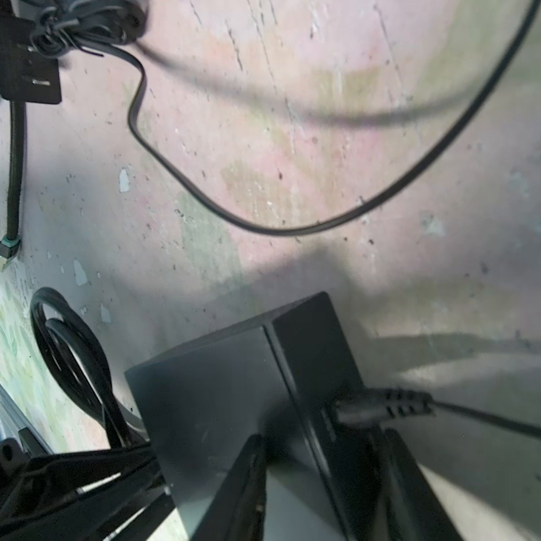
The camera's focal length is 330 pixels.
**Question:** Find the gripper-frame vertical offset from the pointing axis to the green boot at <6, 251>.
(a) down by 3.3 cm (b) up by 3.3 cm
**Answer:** a

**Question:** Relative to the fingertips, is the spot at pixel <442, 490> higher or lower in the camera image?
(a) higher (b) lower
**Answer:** b

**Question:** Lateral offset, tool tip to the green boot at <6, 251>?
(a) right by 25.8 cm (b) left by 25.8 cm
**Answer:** b

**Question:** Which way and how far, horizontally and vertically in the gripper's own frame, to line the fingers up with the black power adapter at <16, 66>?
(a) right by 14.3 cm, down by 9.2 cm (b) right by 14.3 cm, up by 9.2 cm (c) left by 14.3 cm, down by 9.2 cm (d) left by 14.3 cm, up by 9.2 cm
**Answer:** d

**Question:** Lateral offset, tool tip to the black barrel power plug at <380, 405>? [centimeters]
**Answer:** right by 1.6 cm

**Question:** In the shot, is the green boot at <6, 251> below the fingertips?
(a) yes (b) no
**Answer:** b

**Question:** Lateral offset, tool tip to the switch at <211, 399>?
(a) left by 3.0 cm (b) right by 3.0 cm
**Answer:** a

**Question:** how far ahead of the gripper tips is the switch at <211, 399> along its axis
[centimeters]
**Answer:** 0.9 cm

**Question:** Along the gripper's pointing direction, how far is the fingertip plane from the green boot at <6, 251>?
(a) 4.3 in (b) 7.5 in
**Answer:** b

